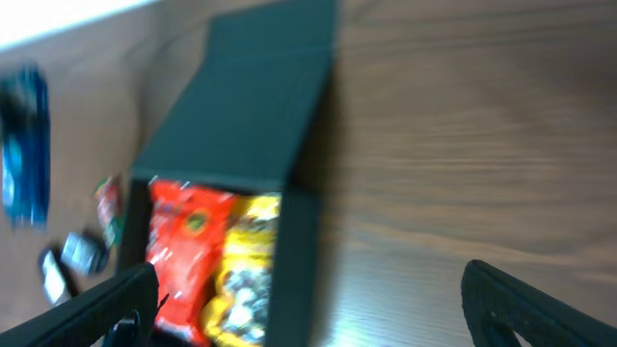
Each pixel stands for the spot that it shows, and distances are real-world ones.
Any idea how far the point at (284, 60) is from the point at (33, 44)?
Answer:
67.1 centimetres
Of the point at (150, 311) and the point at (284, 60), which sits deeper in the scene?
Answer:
the point at (284, 60)
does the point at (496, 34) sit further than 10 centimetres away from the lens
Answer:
yep
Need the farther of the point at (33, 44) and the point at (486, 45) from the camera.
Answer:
the point at (33, 44)
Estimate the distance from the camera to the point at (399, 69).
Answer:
31.2 centimetres
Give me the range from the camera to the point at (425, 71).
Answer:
30.1 centimetres
